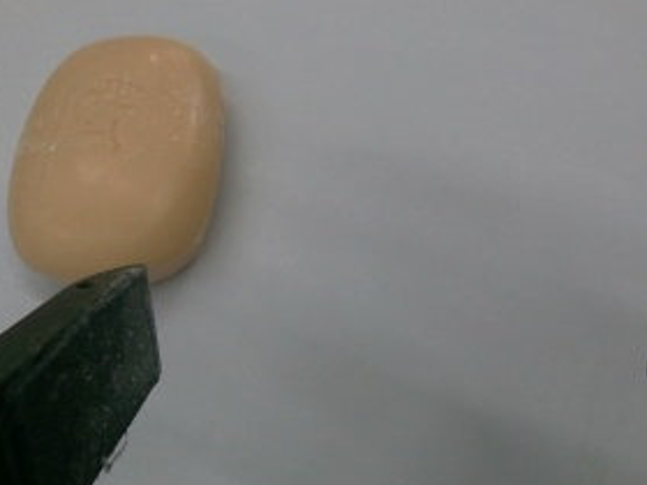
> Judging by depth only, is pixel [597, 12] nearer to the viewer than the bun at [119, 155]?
no
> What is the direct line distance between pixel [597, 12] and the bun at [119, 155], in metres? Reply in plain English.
Measured in 3D, the distance from pixel [597, 12] to the bun at [119, 155] is 0.195 metres.
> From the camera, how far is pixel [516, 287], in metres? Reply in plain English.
Along the camera's viewing axis, pixel [516, 287] is 0.142 metres out.
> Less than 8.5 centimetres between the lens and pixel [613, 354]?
no
